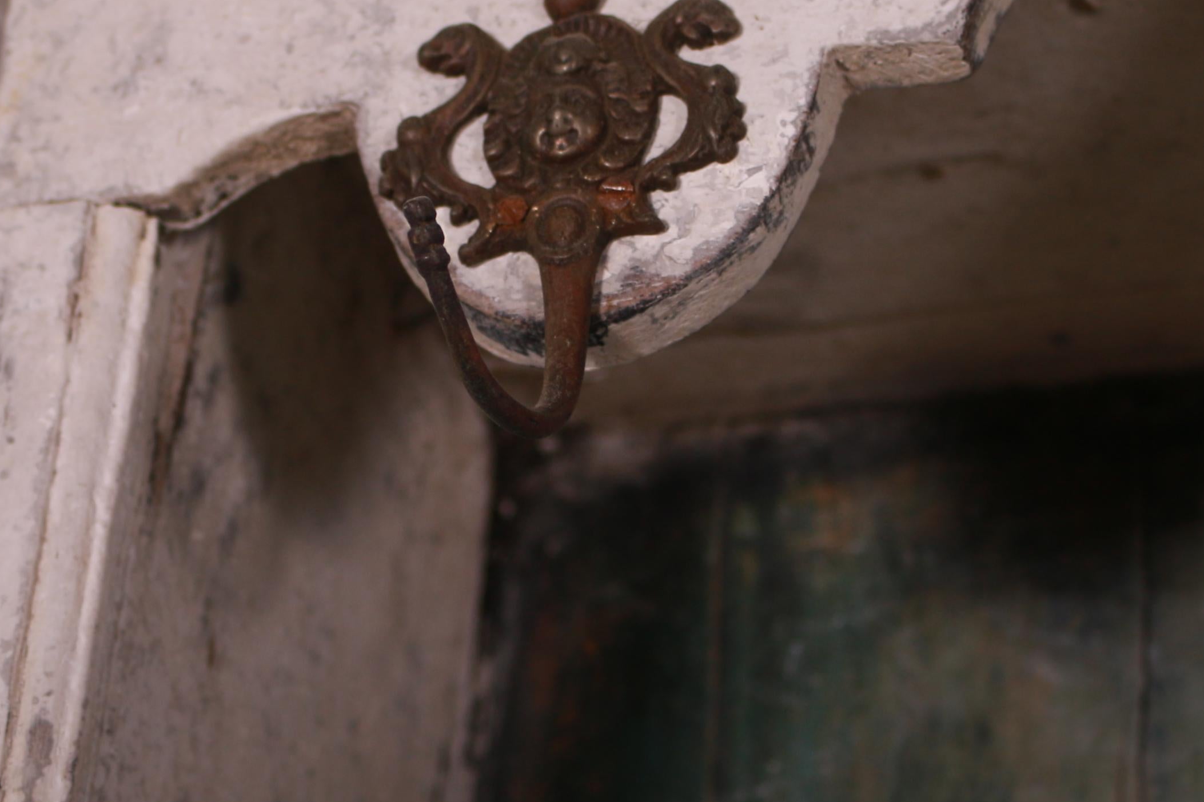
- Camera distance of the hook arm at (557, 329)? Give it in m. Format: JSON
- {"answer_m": 0.611}
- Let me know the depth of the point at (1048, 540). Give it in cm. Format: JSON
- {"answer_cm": 82.8}
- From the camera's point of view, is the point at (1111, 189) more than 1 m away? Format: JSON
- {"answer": false}
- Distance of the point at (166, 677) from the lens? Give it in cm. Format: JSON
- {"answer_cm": 67.6}
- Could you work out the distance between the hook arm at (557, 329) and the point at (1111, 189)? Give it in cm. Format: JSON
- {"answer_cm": 21.2}
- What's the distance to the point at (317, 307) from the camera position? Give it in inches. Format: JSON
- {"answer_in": 30.4}
